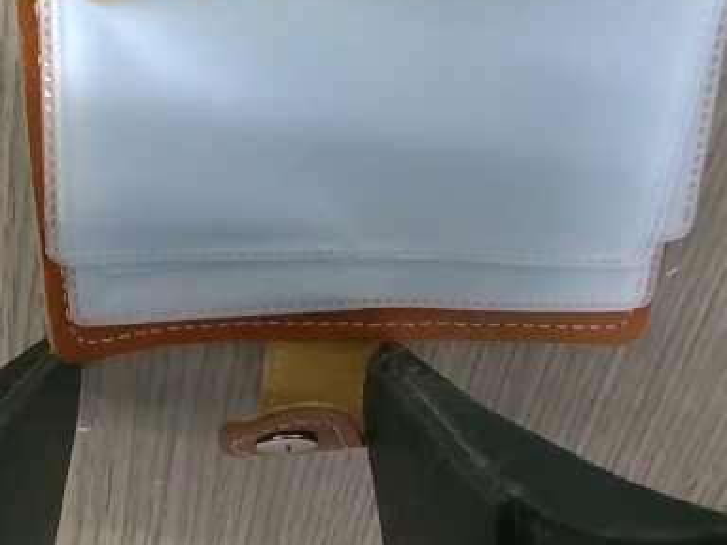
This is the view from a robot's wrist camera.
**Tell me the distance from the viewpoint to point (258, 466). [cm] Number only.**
16.3

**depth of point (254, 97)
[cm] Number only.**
11.5

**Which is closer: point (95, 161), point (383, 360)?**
point (95, 161)

